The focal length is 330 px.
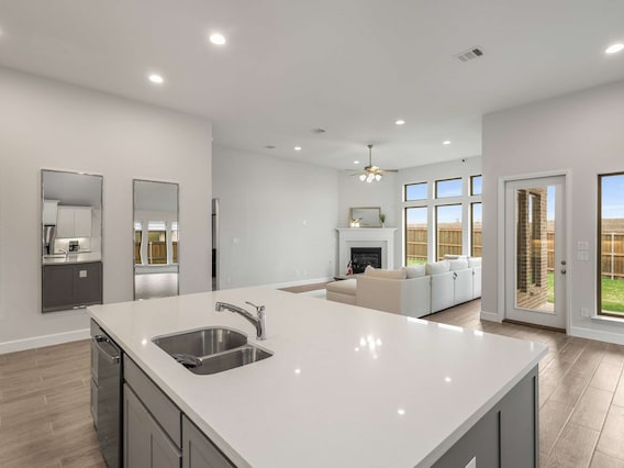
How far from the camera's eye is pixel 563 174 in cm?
423

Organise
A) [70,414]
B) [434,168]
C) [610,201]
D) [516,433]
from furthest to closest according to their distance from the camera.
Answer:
[434,168]
[610,201]
[70,414]
[516,433]

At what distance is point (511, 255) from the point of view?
4.73 meters

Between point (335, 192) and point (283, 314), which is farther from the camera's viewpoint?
point (335, 192)

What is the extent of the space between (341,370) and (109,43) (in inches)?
147

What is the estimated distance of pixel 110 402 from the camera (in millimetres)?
1743

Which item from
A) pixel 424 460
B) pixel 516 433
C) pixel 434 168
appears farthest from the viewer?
pixel 434 168

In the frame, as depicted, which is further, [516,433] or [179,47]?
[179,47]

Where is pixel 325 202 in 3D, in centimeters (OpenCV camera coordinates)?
(40, -87, 919)

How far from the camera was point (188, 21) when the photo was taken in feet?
9.53

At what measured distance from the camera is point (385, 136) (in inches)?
246

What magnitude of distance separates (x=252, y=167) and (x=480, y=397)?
23.5ft

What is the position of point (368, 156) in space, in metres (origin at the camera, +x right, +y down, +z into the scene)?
(1.37, -1.85, 7.85)

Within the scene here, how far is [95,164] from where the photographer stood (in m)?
4.34

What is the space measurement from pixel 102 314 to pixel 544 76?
4.86 metres

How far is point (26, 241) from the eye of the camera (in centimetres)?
396

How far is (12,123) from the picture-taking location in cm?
386

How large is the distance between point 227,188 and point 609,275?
6544 mm

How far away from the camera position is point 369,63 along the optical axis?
139 inches

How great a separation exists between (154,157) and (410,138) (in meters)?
4.49

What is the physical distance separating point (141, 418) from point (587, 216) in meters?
5.05

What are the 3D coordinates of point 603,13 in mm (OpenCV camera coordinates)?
(2414, -1822, 2624)

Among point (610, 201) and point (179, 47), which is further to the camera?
point (610, 201)
